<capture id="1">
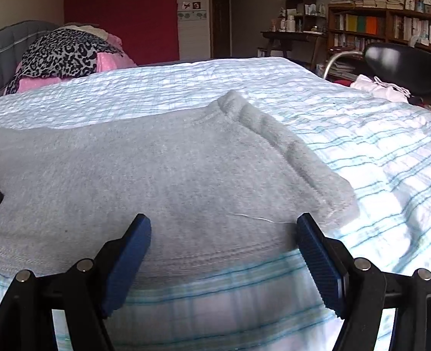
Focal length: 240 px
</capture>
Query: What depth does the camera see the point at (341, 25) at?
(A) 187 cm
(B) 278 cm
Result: A
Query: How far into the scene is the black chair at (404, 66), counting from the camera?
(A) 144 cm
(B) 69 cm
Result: B
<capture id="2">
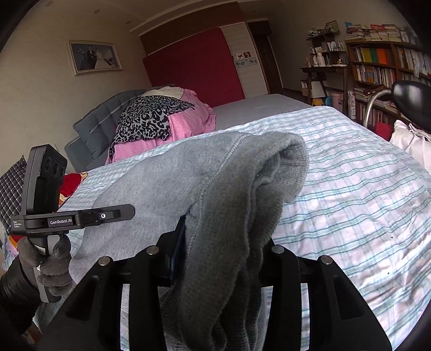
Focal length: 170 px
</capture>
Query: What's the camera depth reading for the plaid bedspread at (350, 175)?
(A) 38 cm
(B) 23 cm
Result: B
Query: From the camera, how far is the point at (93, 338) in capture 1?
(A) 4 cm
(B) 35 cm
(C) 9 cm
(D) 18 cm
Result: A
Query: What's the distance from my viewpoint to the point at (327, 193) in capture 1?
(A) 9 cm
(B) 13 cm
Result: B
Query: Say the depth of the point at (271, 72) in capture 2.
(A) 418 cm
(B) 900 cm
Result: A
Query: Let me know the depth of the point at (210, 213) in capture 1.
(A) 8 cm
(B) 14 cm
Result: B
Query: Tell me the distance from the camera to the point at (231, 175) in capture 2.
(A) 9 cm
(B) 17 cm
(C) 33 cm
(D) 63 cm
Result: A
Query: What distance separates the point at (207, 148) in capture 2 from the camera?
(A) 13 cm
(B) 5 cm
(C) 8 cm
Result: A
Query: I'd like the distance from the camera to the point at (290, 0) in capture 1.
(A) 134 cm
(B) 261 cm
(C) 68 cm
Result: B
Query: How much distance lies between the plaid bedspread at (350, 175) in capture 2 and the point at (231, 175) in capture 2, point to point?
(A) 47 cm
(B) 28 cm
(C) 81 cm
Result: B
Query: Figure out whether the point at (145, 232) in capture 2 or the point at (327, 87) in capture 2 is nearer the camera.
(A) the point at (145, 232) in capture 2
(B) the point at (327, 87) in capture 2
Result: A
